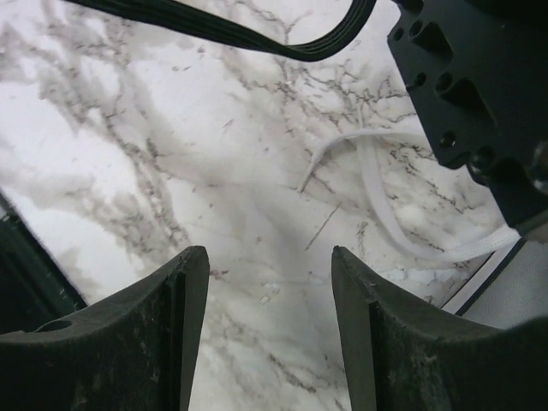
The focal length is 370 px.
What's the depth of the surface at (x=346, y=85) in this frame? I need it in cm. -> The surface at (x=346, y=85) sits about 20.7 cm away.
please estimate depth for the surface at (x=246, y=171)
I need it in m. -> Depth: 0.218 m.
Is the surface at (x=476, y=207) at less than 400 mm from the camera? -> Yep.
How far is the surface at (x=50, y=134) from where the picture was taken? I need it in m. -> Maybe 0.263 m.
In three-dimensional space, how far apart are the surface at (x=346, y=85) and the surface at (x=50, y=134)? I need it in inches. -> Approximately 8.1 in.
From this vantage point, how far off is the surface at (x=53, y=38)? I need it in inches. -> I'd estimate 10.7 in.
